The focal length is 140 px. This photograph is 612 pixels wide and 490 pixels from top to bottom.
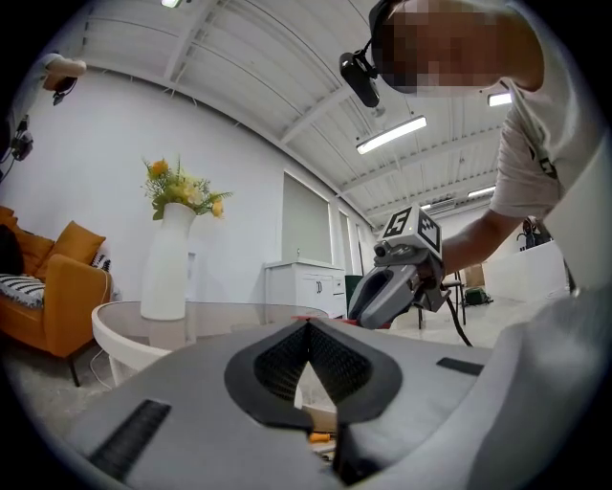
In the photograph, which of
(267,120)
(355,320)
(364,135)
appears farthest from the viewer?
(364,135)

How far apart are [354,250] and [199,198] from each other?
4214 mm

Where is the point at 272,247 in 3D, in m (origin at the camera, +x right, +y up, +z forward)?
(-0.432, -0.031, 1.781)

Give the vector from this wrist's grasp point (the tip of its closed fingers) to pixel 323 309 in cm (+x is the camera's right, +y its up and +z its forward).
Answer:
(17.8, -64.9, 137.5)

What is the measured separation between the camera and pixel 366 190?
3705 millimetres

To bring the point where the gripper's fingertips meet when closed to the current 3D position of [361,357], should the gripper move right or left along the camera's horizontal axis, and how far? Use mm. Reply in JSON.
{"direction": "right", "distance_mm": 17}

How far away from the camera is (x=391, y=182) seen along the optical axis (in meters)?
3.31

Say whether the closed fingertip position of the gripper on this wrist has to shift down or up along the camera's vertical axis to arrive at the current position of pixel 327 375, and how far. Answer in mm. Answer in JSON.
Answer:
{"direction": "down", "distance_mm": 30}

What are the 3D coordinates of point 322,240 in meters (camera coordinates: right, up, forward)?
(0.327, 0.086, 2.898)

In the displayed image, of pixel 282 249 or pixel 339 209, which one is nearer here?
pixel 282 249

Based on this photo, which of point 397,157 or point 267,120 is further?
point 397,157

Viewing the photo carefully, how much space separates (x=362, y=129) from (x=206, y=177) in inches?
99.51

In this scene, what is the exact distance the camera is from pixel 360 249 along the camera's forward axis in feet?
14.78

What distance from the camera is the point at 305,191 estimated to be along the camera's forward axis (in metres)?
2.83

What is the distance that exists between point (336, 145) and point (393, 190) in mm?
2328

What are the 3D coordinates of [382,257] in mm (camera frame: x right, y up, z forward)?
(125, -21, 220)

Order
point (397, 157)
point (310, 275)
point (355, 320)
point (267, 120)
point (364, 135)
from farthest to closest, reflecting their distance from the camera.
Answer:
point (397, 157) > point (364, 135) > point (267, 120) > point (310, 275) > point (355, 320)

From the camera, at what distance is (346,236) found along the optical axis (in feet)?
13.05

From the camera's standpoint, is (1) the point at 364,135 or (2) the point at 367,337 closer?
(2) the point at 367,337

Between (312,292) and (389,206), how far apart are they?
13.936 feet

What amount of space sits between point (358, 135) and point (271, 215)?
2112mm

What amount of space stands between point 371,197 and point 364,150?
215.8 cm

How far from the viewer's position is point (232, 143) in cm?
161.5

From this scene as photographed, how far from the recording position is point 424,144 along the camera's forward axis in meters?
2.08

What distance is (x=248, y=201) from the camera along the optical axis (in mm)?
1652

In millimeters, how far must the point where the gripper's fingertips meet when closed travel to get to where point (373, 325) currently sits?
83

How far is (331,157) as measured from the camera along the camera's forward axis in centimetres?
264.9
